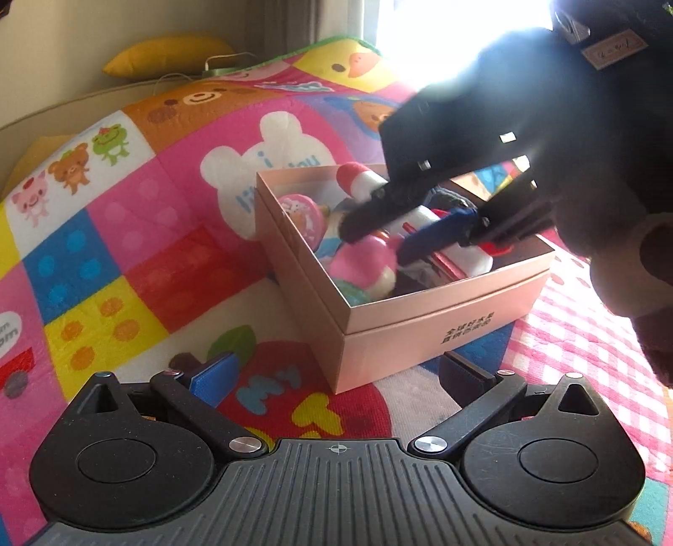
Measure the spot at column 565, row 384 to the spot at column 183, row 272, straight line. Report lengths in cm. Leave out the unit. 27.3
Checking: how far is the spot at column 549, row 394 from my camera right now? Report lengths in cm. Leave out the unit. 7.8
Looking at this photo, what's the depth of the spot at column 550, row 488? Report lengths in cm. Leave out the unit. 3.9
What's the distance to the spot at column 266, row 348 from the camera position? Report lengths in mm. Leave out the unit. 199
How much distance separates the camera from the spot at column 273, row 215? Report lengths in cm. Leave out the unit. 23.1
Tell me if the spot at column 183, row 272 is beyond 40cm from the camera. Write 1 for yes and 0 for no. 0
